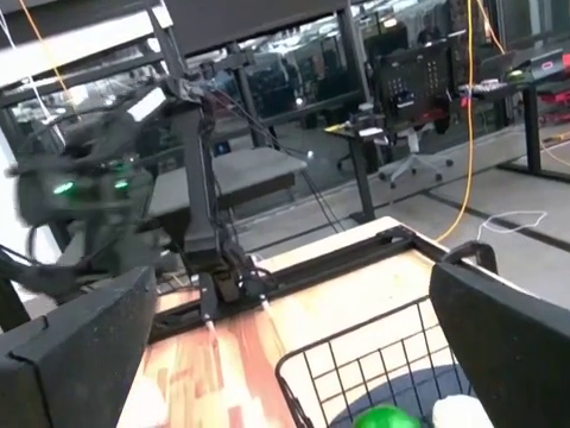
Q1. Compared with the jaws, is the basket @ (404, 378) on the left or the right? Return JSON.
A1. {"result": "right"}

Q2. Distance from the jaw tips to the basket along the approach axis? Measure in centimeters. Return JSON.
A2. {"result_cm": 26.6}

